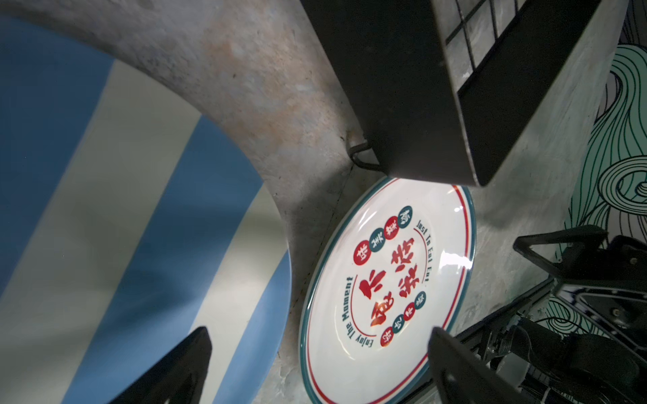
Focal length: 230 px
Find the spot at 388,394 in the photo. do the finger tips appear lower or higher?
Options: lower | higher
higher
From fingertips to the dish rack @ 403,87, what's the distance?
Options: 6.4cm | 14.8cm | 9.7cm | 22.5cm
9.7cm
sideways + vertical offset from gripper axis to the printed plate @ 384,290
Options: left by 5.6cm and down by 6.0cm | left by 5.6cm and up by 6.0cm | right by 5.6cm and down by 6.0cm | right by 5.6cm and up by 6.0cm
right by 5.6cm and down by 6.0cm
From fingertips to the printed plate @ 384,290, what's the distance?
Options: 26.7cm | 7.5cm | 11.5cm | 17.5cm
11.5cm
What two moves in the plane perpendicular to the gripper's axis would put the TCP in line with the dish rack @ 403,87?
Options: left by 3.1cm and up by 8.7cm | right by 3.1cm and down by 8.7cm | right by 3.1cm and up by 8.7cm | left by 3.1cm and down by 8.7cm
right by 3.1cm and up by 8.7cm
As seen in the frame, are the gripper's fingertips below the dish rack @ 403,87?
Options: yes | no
yes
